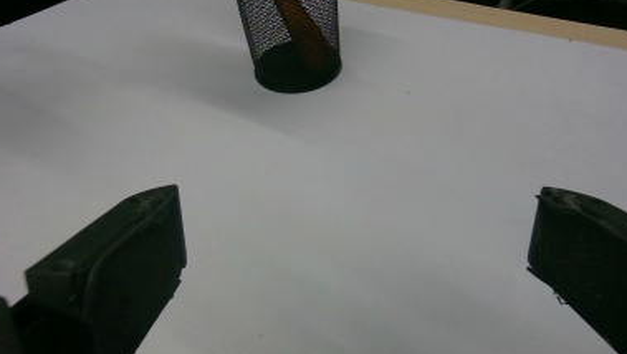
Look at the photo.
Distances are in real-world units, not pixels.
Input: How much distance lies between the point at (123,52) and the point at (128,128), point to point?
Output: 14.1 centimeters
Input: Who's closer to the camera, the point at (300,166) or the point at (313,263)?
Output: the point at (313,263)
Input: Please compare the point at (194,129) and the point at (108,33) and say which is nearer to the camera.
Output: the point at (194,129)
Input: The point at (194,129) is how far from the point at (108,33)?
Output: 23.5 centimeters
